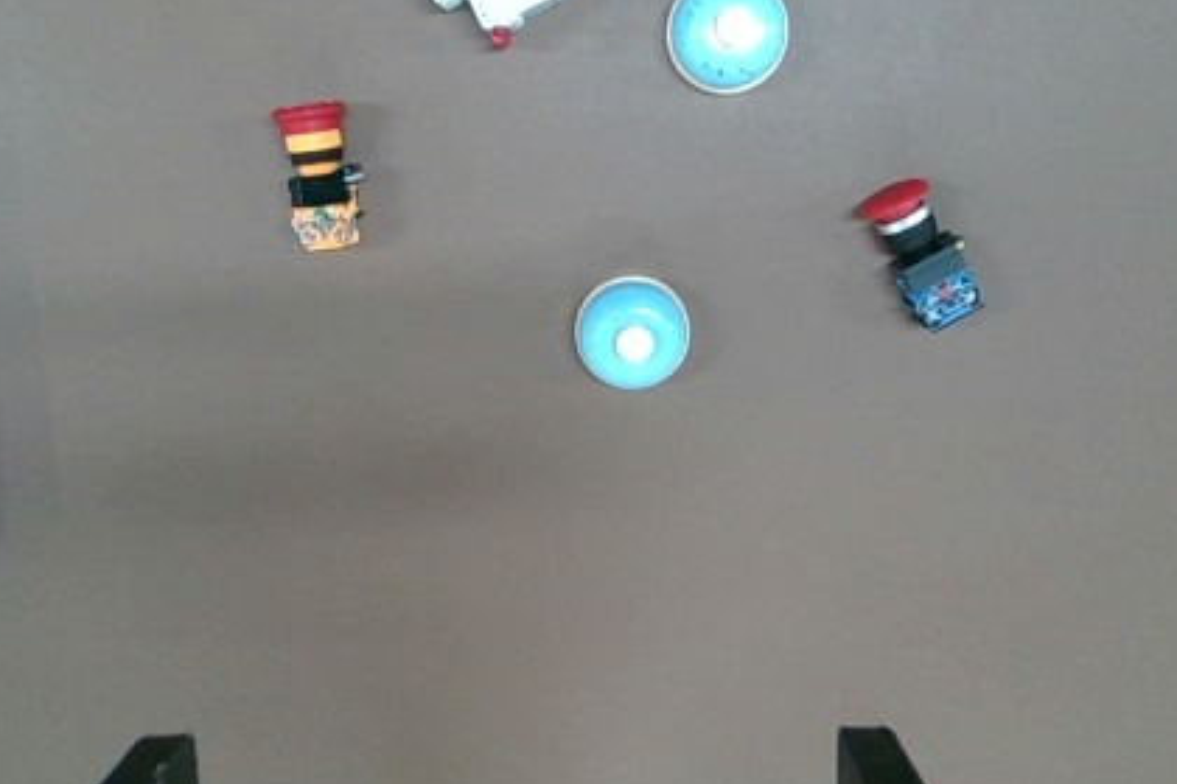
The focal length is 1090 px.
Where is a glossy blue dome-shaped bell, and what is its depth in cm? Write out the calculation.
Position in the image: (730, 18)
Edges: (668, 32), (788, 32)
Size in the image = 788 - 668 = 120 px
Physical size ≈ 6.2 cm
Depth = focal length × physical size / size in the image = 1090 × 6.2 / 120 = 56.3 cm
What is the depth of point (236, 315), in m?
0.613
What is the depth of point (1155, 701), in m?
0.659
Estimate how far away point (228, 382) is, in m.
0.621
